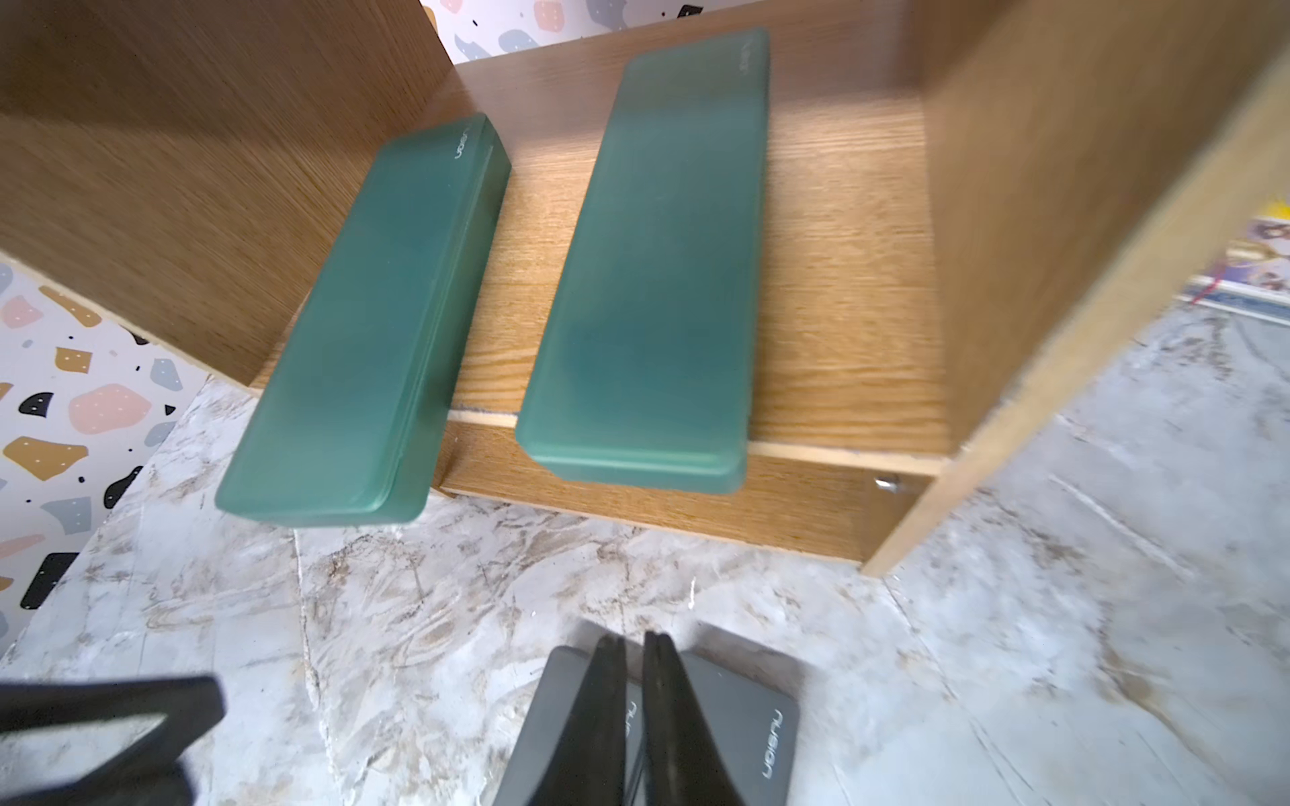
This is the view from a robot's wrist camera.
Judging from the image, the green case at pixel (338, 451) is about 7.5 inches long.
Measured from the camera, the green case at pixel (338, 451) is 6.1 inches away.
